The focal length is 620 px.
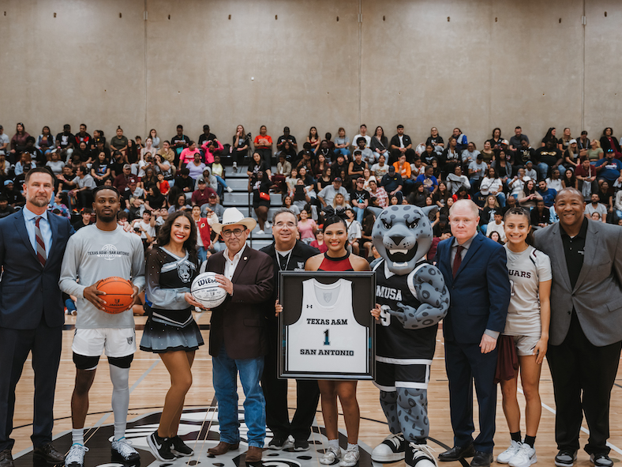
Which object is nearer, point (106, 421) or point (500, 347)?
point (500, 347)

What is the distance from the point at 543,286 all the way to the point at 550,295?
12 cm

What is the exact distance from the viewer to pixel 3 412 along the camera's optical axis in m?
3.86

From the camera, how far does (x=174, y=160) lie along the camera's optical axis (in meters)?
17.6

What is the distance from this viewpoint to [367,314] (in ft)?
12.9

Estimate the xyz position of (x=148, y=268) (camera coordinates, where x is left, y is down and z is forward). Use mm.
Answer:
(1091, 232, 4113)

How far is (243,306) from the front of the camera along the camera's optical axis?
13.5ft

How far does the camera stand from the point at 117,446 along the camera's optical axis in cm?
412

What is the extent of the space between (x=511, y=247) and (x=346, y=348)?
131 centimetres

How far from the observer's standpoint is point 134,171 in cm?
1672

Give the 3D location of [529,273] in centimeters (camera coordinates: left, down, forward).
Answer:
(-142, 26, 405)

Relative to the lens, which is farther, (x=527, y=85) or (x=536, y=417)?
(x=527, y=85)

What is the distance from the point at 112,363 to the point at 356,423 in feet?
5.42

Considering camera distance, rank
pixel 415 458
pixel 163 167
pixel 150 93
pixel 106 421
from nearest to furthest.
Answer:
1. pixel 415 458
2. pixel 106 421
3. pixel 163 167
4. pixel 150 93

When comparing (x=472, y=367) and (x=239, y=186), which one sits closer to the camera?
(x=472, y=367)

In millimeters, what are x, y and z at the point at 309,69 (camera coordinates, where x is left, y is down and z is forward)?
(66, -5125, 19480)

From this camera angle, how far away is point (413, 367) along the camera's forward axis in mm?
3905

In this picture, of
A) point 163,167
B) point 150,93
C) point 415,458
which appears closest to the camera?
point 415,458

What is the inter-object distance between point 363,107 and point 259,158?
4406 mm

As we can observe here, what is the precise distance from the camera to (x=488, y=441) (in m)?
4.07

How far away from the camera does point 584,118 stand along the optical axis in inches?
790

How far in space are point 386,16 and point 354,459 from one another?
58.4 ft

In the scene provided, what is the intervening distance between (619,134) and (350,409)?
19149mm
